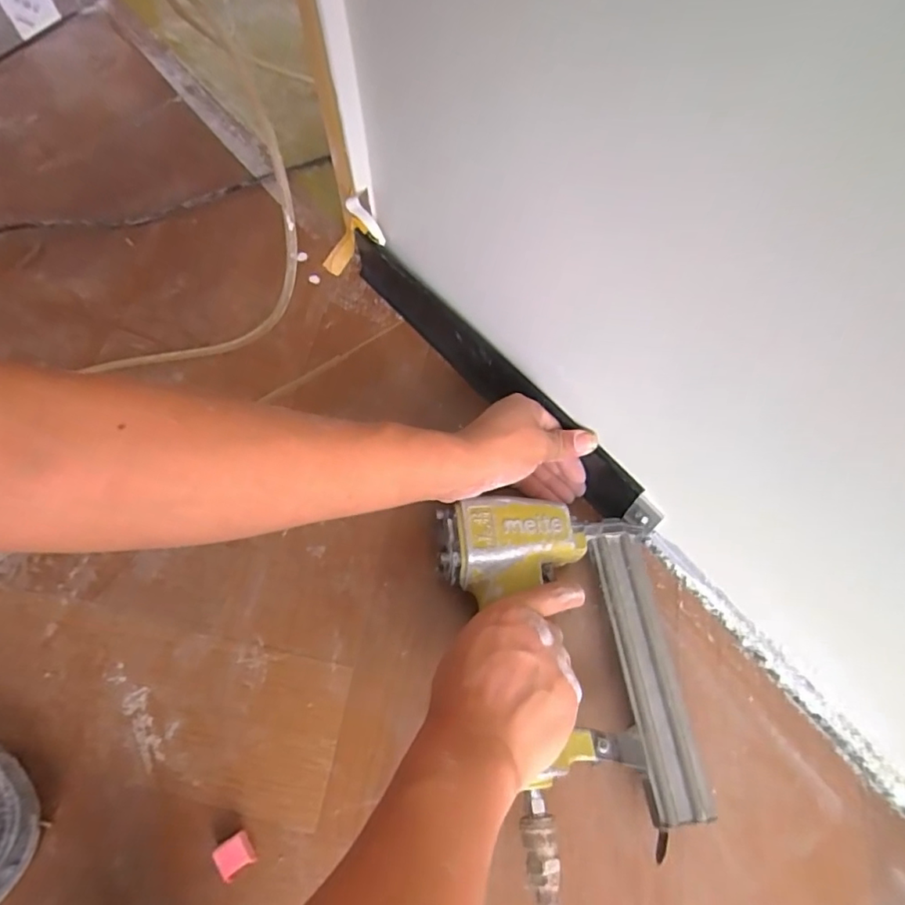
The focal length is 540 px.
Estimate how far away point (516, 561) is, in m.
0.37
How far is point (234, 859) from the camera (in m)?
0.36
